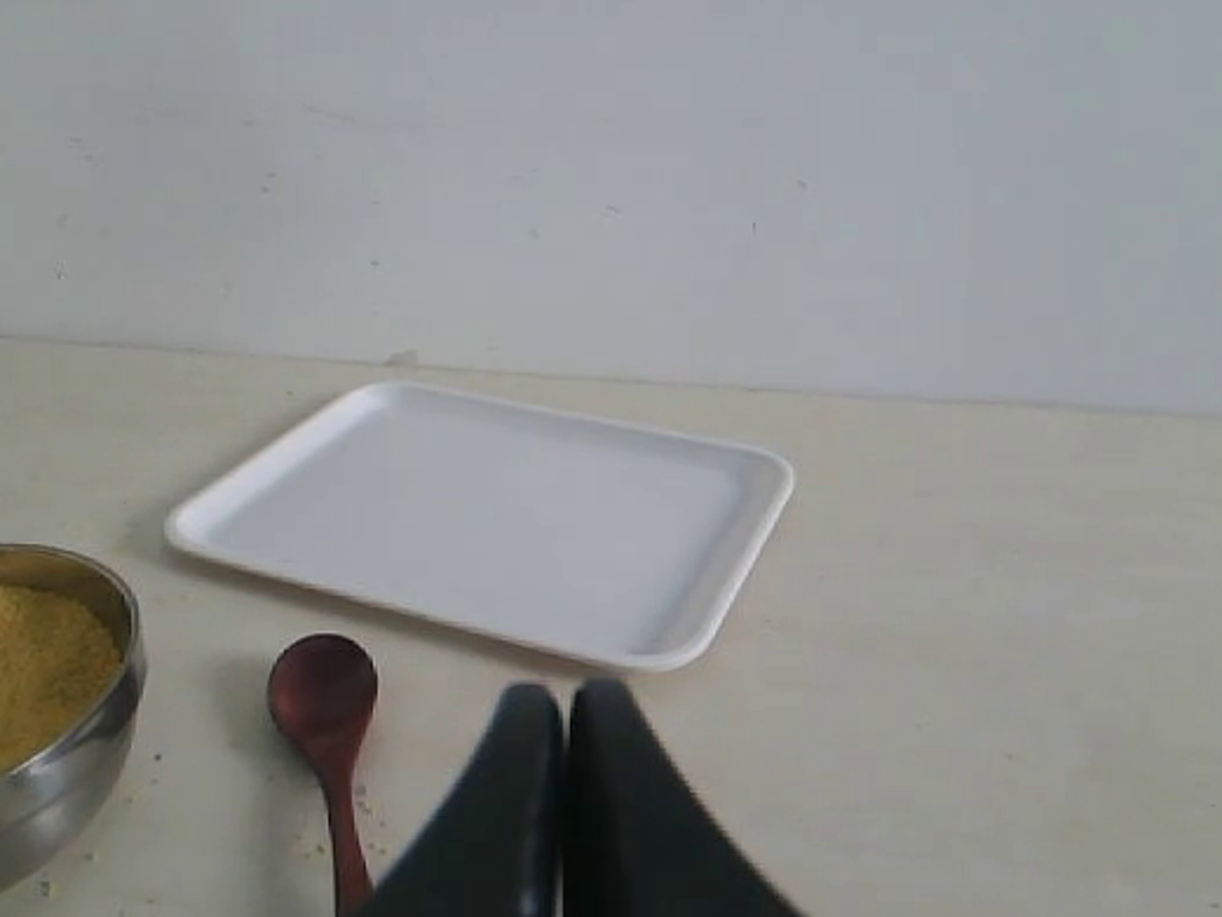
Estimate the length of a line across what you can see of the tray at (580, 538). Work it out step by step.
Actual size: about 25.8 cm
Edges: (231, 472), (749, 571)
Size in pixels = sqrt((749 - 231)^2 + (571 - 472)^2) = 527 px
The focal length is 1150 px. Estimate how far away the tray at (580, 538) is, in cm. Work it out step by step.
Depth = focal length * actual size / size in pixels = 1150 * 25.8 / 527 = 56.3 cm
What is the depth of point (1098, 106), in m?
0.571
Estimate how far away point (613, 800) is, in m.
0.091
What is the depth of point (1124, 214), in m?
0.596
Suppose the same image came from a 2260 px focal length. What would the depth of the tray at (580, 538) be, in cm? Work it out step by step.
Depth = focal length * actual size / size in pixels = 2260 * 25.8 / 527 = 110.6 cm
